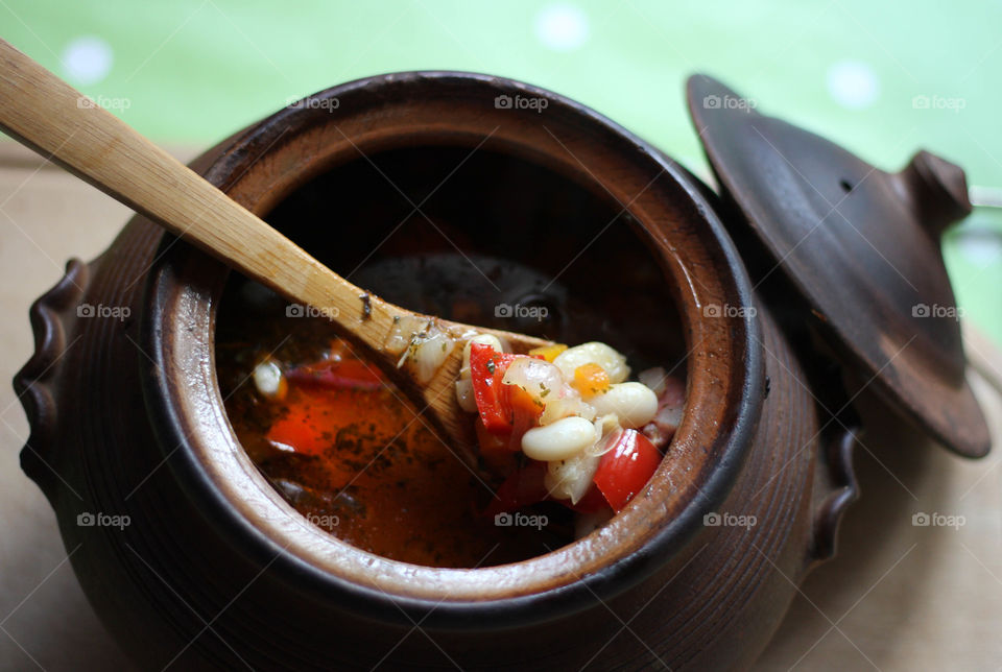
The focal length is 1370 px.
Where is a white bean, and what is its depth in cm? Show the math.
Pixel: (593, 358)
Edge pixels: (556, 356), (628, 366)
Apparent size = √((628 - 556)² + (366 - 356)²) = 73 px
True size ≈ 1.6 cm
Depth = focal length × true size / apparent size = 1370 × 1.6 / 73 = 30.0 cm
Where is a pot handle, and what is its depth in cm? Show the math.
Pixel: (47, 369)
Edge pixels: (30, 478), (68, 261)
Apparent size = √((68 - 30)² + (478 - 261)²) = 220 px
True size ≈ 4.8 cm
Depth = focal length × true size / apparent size = 1370 × 4.8 / 220 = 29.9 cm
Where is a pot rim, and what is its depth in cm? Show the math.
Pixel: (415, 584)
Edge pixels: (144, 376), (762, 380)
Apparent size = √((762 - 144)² + (380 - 376)²) = 618 px
True size ≈ 11.7 cm
Depth = focal length × true size / apparent size = 1370 × 11.7 / 618 = 25.9 cm
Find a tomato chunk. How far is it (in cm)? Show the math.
Pixel: (491, 387)
Edge pixels: (482, 343), (499, 433)
Apparent size = √((499 - 482)² + (433 - 343)²) = 92 px
True size ≈ 2.0 cm
Depth = focal length × true size / apparent size = 1370 × 2.0 / 92 = 29.8 cm
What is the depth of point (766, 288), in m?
0.313
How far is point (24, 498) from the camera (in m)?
0.351
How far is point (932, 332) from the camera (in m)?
0.335
